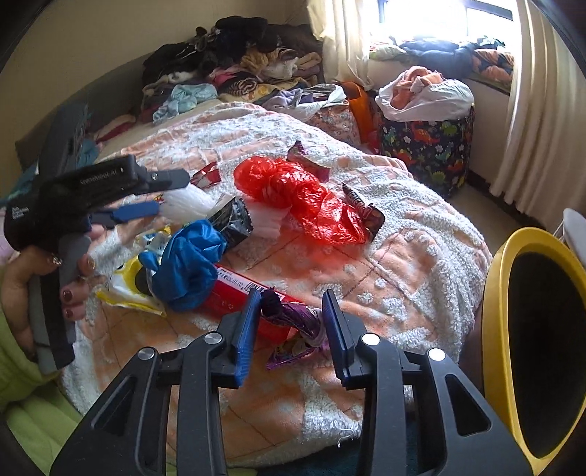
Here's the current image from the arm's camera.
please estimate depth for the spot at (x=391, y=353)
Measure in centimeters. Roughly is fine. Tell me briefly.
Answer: 6 centimeters, roughly.
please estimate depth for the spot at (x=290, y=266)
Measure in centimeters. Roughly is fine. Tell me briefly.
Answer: 19 centimeters, roughly.
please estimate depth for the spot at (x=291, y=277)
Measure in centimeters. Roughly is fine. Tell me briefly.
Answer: 18 centimeters, roughly.
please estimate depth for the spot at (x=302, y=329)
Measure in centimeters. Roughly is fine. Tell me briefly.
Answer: 11 centimeters, roughly.
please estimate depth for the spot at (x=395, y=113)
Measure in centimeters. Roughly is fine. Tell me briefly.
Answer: 81 centimeters, roughly.
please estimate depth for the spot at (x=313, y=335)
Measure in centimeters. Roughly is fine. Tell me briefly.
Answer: 11 centimeters, roughly.
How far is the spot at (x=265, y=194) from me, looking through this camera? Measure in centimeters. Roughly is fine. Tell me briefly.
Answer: Looks like 21 centimeters.
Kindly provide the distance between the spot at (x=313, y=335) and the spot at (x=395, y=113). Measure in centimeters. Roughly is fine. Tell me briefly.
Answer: It's about 103 centimeters.
